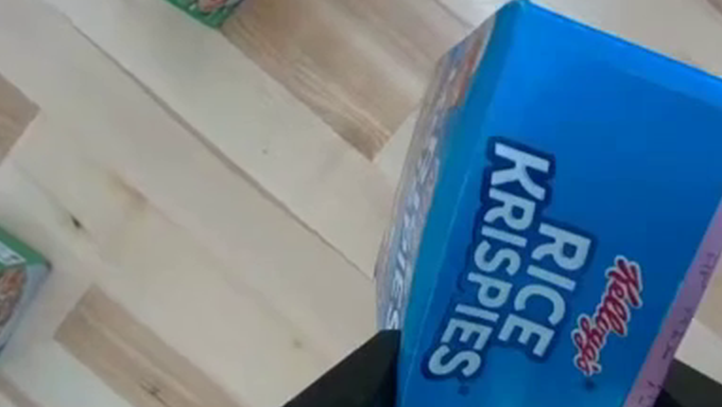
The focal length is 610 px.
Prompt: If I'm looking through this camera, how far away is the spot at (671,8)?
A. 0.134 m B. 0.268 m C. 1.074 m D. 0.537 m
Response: B

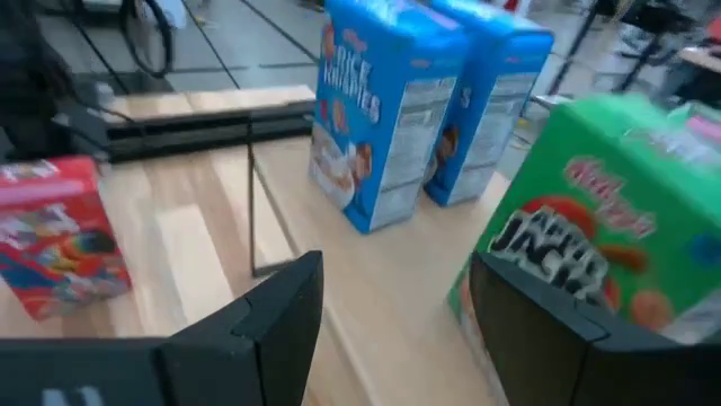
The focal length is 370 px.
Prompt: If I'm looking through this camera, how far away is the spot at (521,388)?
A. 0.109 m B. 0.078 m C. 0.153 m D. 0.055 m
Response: B

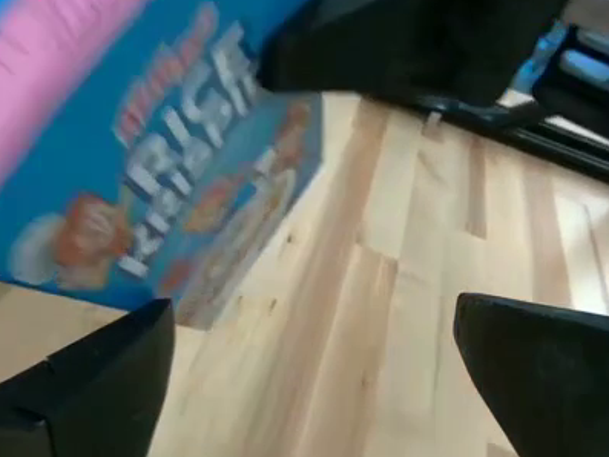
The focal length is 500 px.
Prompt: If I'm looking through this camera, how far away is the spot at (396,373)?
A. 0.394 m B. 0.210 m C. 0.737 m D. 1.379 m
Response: A

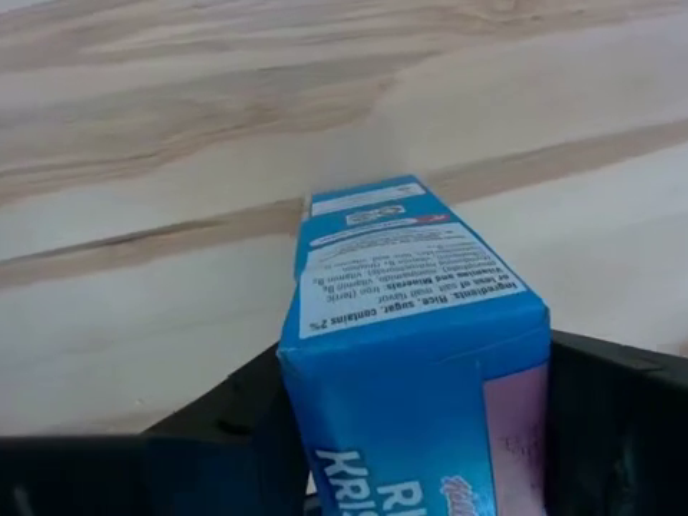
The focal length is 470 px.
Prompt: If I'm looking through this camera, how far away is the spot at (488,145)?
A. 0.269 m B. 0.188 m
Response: B

